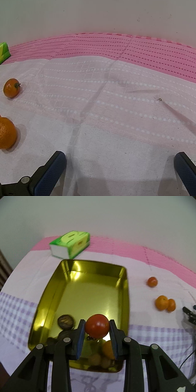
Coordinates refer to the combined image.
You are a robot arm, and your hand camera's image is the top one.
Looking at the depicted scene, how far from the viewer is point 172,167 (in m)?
0.087

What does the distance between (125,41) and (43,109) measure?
0.225 meters

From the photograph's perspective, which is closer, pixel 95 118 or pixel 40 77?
pixel 95 118

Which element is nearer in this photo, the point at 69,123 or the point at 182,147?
the point at 182,147

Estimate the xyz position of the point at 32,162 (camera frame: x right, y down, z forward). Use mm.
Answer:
(-72, 64, 110)

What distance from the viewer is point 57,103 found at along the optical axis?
0.530 feet

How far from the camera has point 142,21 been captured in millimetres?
267

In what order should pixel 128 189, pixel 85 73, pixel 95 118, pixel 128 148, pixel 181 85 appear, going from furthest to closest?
pixel 85 73 → pixel 181 85 → pixel 95 118 → pixel 128 148 → pixel 128 189

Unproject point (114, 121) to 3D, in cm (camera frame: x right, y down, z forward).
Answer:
(1.6, 2.4, 12.9)

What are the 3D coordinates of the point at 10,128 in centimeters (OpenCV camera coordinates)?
(-10.3, 3.0, 12.0)

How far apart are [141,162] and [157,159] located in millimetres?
15

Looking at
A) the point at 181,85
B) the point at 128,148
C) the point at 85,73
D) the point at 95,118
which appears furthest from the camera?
the point at 85,73

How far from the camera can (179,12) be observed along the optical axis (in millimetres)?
209

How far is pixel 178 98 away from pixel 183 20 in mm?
232

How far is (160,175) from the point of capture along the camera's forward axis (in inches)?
3.35

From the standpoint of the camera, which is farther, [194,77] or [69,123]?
[194,77]

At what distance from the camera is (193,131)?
104mm

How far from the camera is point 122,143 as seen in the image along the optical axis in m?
0.112

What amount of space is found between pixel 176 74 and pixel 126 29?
19.2cm

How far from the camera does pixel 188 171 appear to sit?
6.2 centimetres

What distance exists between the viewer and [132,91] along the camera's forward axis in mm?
154

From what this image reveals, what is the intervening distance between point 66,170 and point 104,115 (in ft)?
0.225

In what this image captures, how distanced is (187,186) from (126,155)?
5.9 centimetres
